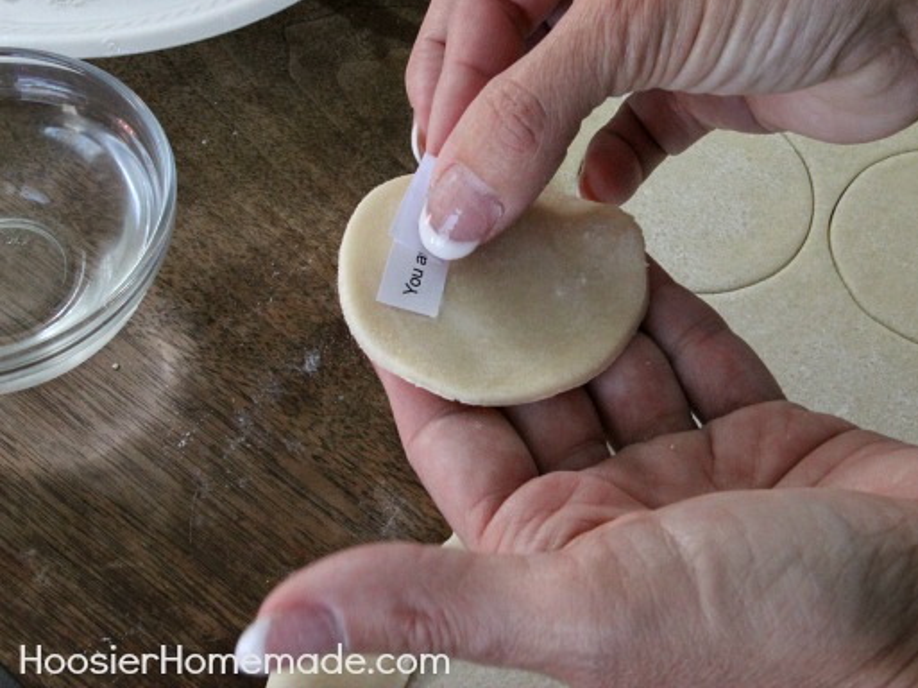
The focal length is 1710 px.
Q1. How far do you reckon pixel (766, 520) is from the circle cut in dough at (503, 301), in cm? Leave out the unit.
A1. 10.6

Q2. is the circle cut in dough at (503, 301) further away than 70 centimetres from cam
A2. No.

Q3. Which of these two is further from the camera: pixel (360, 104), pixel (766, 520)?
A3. pixel (360, 104)

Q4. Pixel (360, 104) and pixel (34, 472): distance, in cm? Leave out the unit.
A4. 13.5

